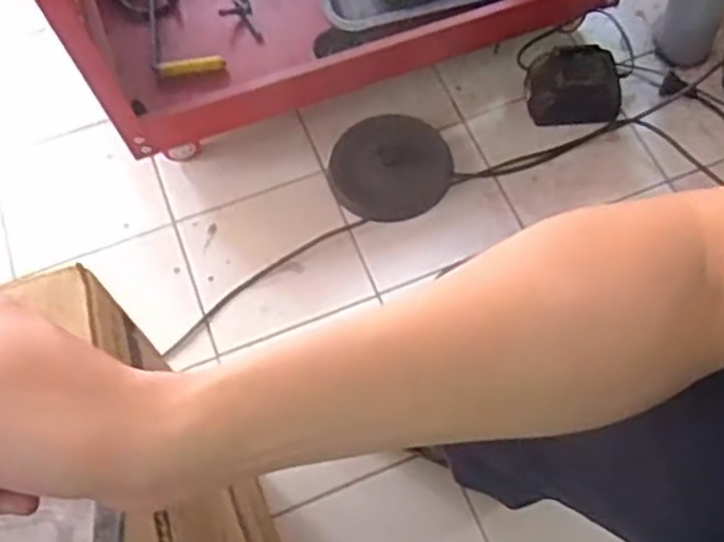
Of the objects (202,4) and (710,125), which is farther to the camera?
(202,4)

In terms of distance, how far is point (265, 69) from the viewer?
1042 millimetres

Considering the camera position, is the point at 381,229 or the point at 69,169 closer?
the point at 381,229

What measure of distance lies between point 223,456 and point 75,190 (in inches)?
33.84

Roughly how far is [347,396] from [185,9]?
905 mm

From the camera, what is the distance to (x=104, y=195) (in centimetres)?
105.5

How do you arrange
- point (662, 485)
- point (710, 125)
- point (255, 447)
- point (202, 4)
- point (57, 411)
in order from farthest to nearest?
point (202, 4) → point (710, 125) → point (662, 485) → point (255, 447) → point (57, 411)

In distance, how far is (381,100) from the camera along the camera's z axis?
1056 millimetres

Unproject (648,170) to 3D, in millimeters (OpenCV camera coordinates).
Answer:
(362, -127, 964)

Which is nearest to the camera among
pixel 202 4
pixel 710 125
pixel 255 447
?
pixel 255 447

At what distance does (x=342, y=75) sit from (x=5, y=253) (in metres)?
0.471

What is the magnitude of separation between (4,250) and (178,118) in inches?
11.23

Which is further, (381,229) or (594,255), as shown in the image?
(381,229)

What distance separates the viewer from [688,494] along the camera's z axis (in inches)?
14.48

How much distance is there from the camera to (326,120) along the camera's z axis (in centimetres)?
105.3

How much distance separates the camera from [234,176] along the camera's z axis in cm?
104.2

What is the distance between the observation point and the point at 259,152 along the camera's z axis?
3.458 ft

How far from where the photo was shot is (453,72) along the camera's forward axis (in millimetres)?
1068

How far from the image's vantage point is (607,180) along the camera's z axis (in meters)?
0.965

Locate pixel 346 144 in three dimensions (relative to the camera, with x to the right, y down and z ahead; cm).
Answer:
(-1.6, -16.2, 103.2)

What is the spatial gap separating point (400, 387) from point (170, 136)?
735mm

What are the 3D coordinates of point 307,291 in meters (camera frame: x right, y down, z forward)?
(-0.061, 0.025, 0.964)

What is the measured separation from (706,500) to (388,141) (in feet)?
2.367
